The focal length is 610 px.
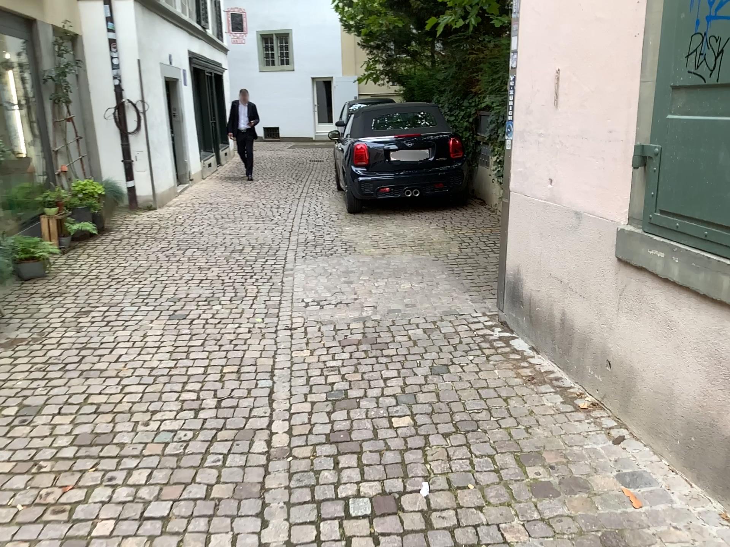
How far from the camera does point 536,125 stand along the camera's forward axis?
3334 mm

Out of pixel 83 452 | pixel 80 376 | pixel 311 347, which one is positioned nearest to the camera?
pixel 83 452

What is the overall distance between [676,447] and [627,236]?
2.79 ft

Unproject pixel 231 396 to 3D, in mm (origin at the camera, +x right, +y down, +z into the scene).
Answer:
(-668, 639, 3170)

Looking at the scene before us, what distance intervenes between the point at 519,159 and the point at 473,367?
1.26 m

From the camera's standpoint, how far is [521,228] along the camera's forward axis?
143 inches

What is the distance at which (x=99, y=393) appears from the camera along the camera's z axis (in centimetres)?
320

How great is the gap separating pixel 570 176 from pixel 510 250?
0.87m

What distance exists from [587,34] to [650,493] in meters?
2.01

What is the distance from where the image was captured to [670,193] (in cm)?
231

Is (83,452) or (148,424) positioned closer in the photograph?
(83,452)

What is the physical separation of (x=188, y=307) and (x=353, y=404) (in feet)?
6.56

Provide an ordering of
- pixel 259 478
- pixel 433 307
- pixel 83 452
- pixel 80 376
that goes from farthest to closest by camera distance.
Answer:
pixel 433 307, pixel 80 376, pixel 83 452, pixel 259 478

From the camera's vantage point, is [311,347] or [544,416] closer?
[544,416]

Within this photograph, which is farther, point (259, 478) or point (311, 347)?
point (311, 347)

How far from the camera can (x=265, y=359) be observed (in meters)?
3.63

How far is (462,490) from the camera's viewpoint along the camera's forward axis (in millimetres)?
2348

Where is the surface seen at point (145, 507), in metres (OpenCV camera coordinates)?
(-0.81, 0.88, 2.30)

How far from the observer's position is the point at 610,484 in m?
2.32

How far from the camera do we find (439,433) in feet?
9.04

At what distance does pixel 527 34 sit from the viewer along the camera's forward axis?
11.1 feet

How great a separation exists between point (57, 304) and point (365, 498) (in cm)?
335

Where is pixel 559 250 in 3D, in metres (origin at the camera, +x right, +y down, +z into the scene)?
(1.06, -0.12, 3.22)
